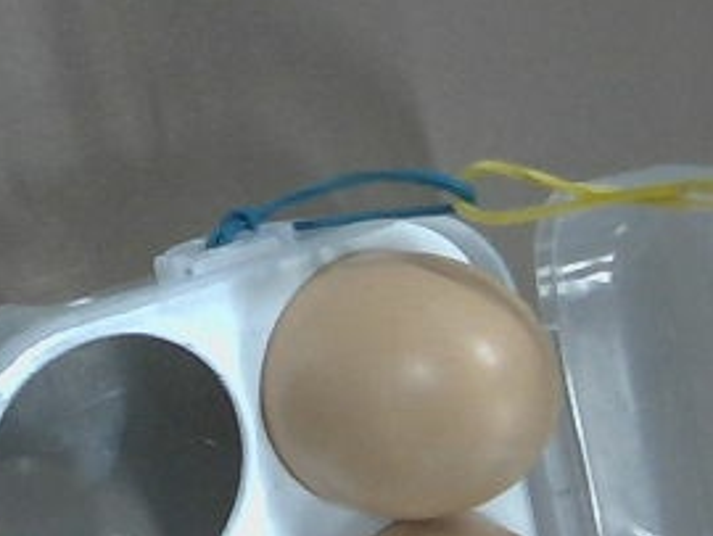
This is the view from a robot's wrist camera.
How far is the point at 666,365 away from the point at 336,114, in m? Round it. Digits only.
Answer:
0.08
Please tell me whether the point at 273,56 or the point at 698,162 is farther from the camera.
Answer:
point at 698,162
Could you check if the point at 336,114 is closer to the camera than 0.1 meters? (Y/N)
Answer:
N
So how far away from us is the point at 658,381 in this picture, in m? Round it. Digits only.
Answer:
0.23
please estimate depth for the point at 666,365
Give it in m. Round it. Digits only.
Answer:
0.23
